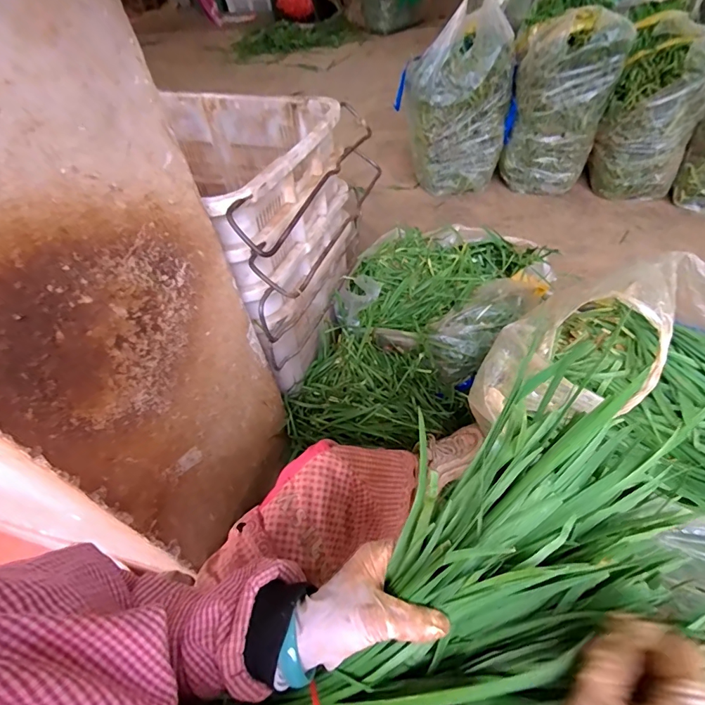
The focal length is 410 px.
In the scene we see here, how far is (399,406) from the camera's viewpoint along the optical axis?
95.4cm

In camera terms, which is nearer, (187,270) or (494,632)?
(494,632)

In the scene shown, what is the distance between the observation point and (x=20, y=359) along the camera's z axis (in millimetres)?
389

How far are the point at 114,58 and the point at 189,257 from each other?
0.218 meters

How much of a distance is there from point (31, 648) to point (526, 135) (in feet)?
5.481

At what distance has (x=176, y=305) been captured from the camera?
0.577 meters

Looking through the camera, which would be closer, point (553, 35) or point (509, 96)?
point (553, 35)

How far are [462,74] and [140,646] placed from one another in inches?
63.21

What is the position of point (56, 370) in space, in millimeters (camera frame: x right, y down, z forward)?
(-284, 19, 422)

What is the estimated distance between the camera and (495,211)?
1506mm

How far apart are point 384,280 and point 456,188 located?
0.740 metres

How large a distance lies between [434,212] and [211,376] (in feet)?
3.971

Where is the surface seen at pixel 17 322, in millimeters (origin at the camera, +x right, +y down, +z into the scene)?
(-289, -24, 385)

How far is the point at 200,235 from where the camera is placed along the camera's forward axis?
1.990 ft

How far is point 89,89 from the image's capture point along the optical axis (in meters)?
0.425

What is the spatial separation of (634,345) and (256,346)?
2.065 ft

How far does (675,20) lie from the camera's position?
1.258 meters

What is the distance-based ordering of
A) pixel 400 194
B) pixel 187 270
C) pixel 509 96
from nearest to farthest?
1. pixel 187 270
2. pixel 509 96
3. pixel 400 194

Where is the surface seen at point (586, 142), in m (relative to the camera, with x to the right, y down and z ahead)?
(0.786, -0.698, 1.371)

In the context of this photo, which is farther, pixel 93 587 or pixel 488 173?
pixel 488 173

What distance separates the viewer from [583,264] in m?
1.245

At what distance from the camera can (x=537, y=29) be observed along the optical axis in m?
1.316

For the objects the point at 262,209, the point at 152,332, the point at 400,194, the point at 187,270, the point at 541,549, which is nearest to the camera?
the point at 541,549
